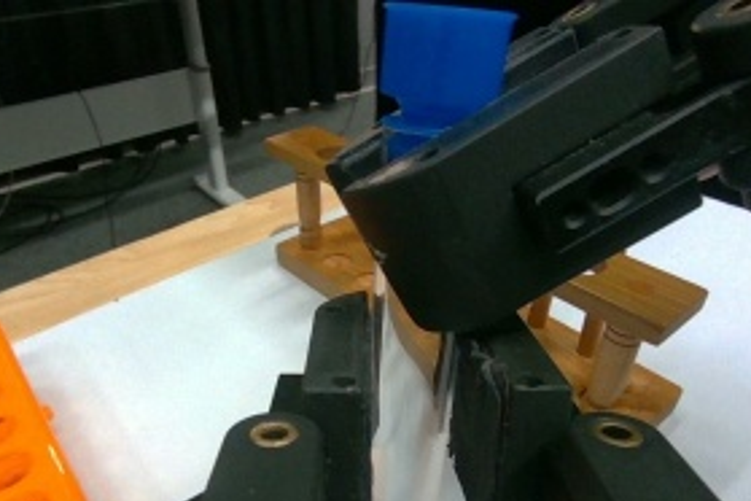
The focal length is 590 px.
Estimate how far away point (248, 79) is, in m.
2.281
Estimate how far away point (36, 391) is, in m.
0.302
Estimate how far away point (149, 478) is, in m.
0.257
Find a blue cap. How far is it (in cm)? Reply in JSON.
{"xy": [442, 63], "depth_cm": 6.9}
